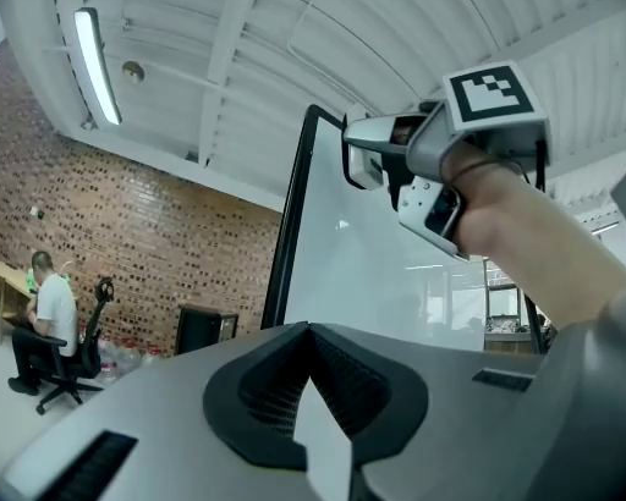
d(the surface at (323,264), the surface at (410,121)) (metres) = 0.19
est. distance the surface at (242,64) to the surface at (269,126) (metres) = 0.69
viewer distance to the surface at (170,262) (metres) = 1.81
